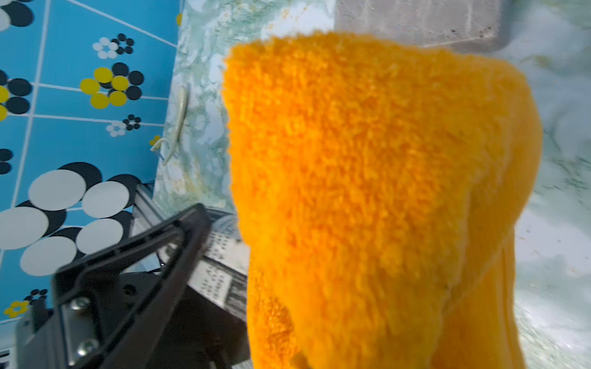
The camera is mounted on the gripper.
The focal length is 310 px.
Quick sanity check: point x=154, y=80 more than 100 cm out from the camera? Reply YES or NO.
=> NO
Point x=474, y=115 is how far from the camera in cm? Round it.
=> 6 cm
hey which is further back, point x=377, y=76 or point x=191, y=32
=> point x=191, y=32
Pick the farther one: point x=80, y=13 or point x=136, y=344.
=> point x=80, y=13
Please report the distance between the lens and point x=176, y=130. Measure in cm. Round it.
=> 61 cm
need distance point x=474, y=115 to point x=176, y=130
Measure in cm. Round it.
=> 61 cm
